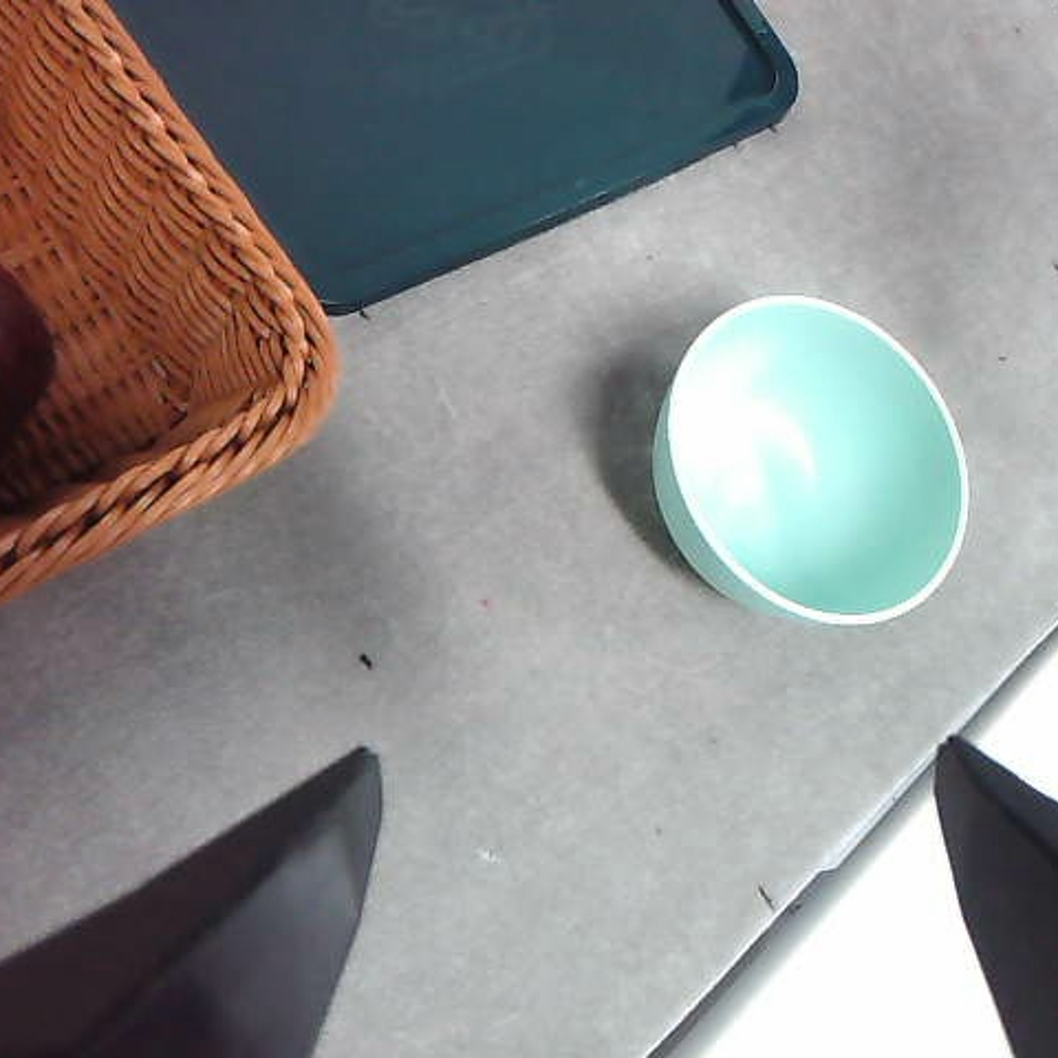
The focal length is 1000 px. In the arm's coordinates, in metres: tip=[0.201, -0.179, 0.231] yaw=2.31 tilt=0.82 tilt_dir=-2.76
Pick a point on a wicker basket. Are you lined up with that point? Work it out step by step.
Wicker basket: pixel (197, 358)
Spot straight below the gripper: (422, 880)
Gap right in the picture ≈ -0.084 m
Gap up in the picture ≈ 0.143 m
Picture right, in the arm's axes = (cos(yaw), sin(yaw)) = (cos(2.31), sin(2.31)) = (-0.674, 0.739)
Picture up, in the arm's axes = (-sin(yaw), cos(yaw)) = (-0.739, -0.674)
Move = gap right * picture right + gap up * picture up = -0.084 * (-0.674, 0.739) + 0.143 * (-0.739, -0.674) = (-0.049, -0.158) m
Target = tip + move = (0.201, -0.179) + (-0.049, -0.158) = (0.152, -0.337) m
Length of the move = sqrt((-0.049)^2 + (-0.158)^2) = 0.165 m
Lined up (within 0.02 m)? 0.165 >= 0.02, so no
